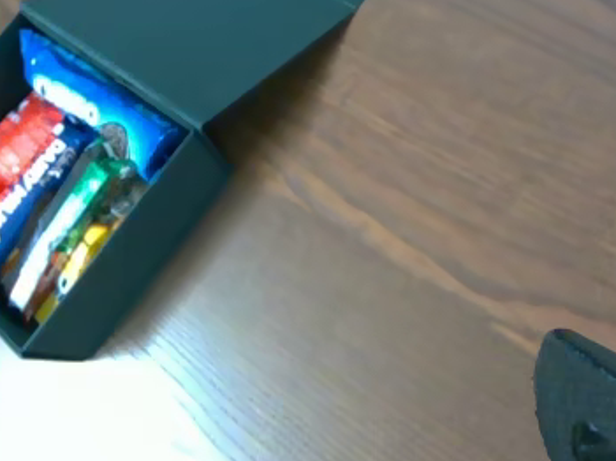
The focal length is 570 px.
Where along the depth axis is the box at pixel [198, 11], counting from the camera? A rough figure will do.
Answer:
18 inches
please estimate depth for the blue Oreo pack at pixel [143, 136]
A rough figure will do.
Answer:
15 inches
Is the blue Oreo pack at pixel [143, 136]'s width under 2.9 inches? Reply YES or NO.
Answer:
YES
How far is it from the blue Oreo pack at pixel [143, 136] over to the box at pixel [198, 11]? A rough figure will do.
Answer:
5 inches
